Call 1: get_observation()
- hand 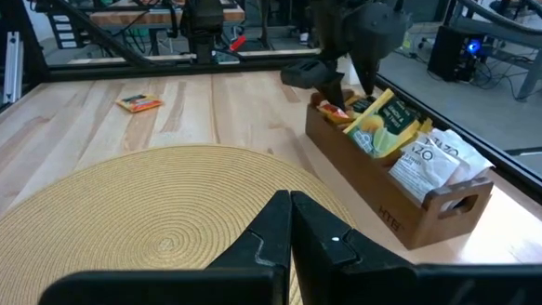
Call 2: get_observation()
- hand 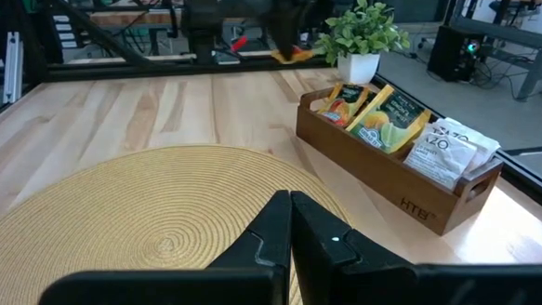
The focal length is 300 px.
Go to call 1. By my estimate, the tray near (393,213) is 29 centimeters from the camera.
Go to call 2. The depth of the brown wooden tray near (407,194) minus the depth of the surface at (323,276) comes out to 25 centimeters.
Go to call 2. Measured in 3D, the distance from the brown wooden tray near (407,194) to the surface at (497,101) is 328 centimeters.
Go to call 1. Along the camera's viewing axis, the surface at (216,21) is 66 centimeters out.
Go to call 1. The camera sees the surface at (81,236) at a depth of 28 centimeters.
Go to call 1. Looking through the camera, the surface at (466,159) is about 27 centimeters away.
